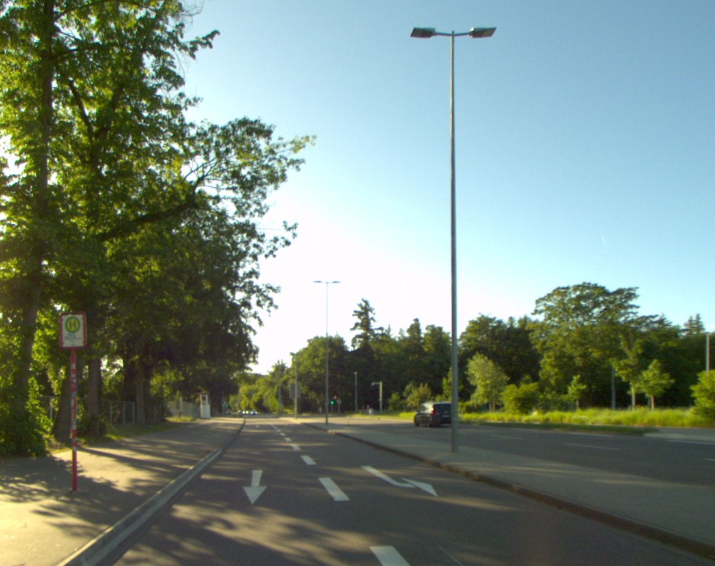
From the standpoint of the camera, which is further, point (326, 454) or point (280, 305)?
point (280, 305)

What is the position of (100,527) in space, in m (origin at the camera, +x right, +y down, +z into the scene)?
(-3.35, 3.09, 6.03)

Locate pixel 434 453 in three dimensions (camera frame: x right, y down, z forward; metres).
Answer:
(2.28, 5.14, 16.15)

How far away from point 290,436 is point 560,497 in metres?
20.4

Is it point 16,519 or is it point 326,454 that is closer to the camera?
point 16,519

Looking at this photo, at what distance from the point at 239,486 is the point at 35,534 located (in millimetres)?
5440

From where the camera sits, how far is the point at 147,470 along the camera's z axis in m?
12.1

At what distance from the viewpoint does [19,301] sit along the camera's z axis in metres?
14.5

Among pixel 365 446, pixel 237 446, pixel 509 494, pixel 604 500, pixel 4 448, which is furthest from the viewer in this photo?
pixel 237 446

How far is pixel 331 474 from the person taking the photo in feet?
40.7

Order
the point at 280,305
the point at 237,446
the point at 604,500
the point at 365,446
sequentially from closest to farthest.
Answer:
the point at 604,500 → the point at 365,446 → the point at 237,446 → the point at 280,305

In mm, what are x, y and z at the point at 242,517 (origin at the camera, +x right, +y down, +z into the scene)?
(-1755, 3524, 7474)

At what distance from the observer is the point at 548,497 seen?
869 cm

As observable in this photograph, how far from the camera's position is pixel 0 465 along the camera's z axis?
39.9ft

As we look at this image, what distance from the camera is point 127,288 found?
58.4ft

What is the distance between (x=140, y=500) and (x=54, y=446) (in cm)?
1146

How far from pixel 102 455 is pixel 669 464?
1598cm

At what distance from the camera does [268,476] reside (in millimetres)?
12249

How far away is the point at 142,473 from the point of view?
11345mm

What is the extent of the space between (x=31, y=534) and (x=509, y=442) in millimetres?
18555

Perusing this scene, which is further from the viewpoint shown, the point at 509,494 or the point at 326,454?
the point at 326,454

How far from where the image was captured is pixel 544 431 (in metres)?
28.0

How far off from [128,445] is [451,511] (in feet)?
53.5
